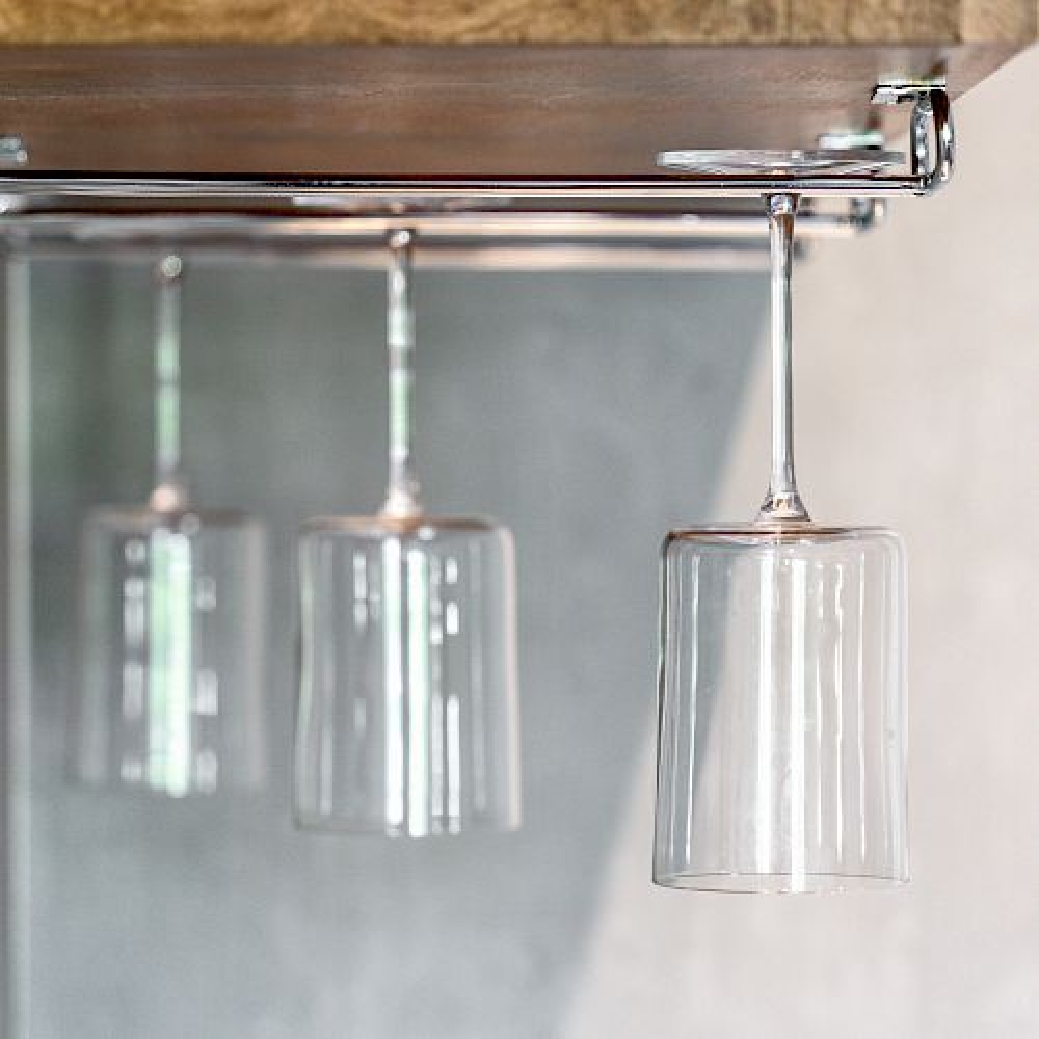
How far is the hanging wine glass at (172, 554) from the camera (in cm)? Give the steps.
Endpoints: (172, 254), (172, 797)
True size ≈ 23.4 cm
Size in the image = 797 - 254 = 543 px
Focal length ≈ 4340 px
Depth = focal length * true size / size in the image = 4340 * 23.4 / 543 = 187.0 cm
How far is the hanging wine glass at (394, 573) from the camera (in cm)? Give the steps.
Endpoints: (409, 233), (406, 836)
True size ≈ 21.2 cm
Size in the image = sqrt((409 - 406)^2 + (836 - 233)^2) = 603 px
Depth = focal length * true size / size in the image = 4340 * 21.2 / 603 = 152.6 cm
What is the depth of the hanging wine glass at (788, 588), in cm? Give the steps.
Endpoints: (779, 196), (779, 890)
True size ≈ 20.3 cm
Size in the image = 890 - 196 = 694 px
Depth = focal length * true size / size in the image = 4340 * 20.3 / 694 = 126.9 cm
